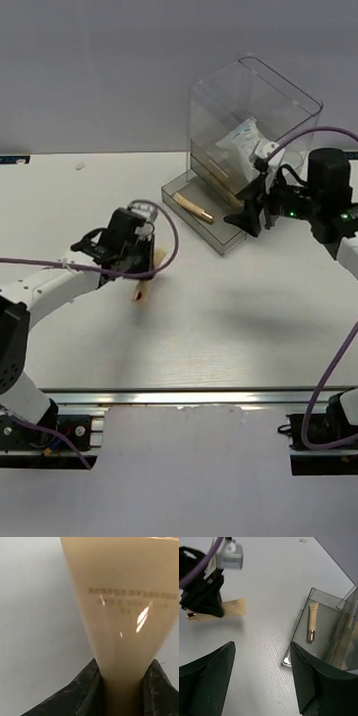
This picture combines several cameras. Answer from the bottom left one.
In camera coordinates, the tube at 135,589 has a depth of 11.5 centimeters.
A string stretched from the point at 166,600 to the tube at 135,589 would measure 1.2 centimeters.
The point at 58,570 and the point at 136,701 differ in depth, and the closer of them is the point at 136,701.
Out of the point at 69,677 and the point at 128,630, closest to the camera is the point at 128,630.
